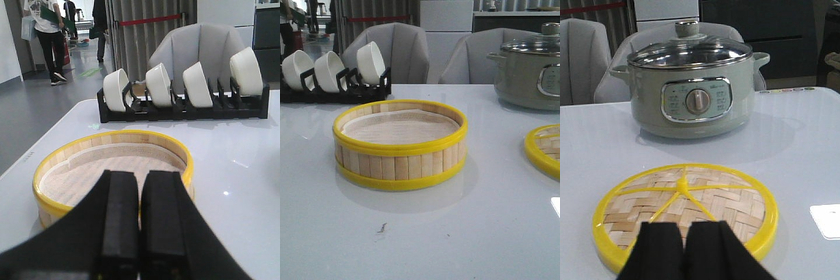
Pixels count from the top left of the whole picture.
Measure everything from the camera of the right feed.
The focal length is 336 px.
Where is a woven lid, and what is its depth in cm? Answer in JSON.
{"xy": [690, 205], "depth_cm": 37.9}
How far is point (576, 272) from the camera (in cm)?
35.5
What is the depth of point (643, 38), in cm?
101.5
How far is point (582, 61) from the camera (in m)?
1.463
